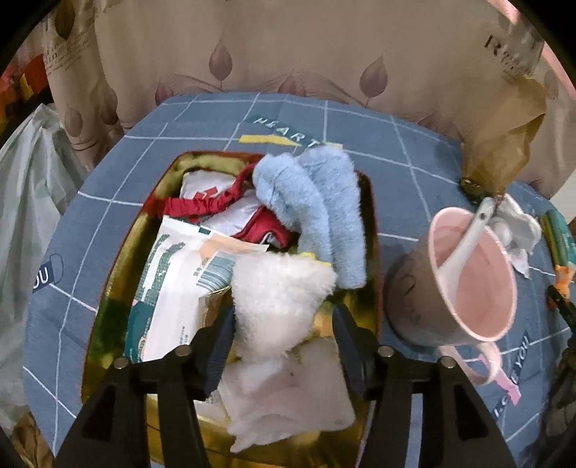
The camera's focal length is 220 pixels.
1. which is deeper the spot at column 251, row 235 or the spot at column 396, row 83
The spot at column 396, row 83.
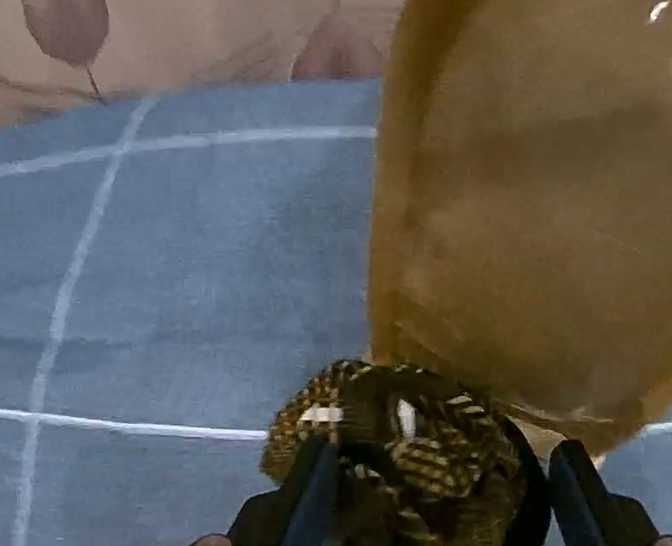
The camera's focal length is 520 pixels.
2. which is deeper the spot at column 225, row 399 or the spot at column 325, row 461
The spot at column 225, row 399.
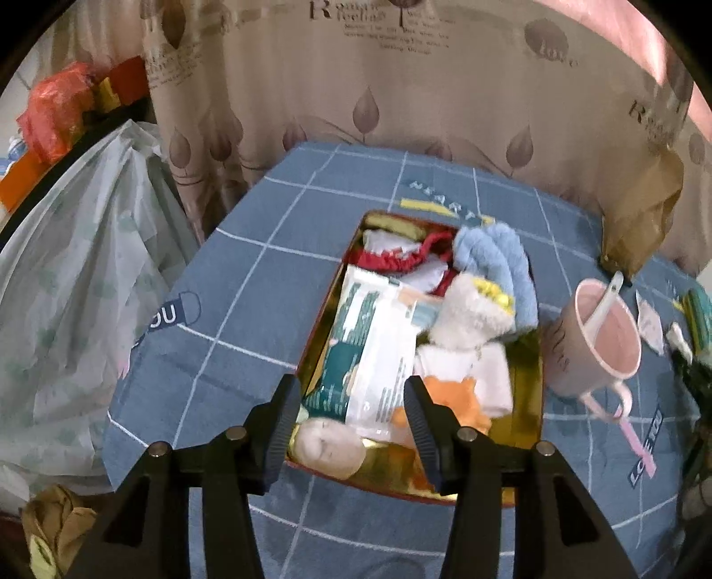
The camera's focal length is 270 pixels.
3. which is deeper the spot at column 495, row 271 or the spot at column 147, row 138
The spot at column 147, row 138.
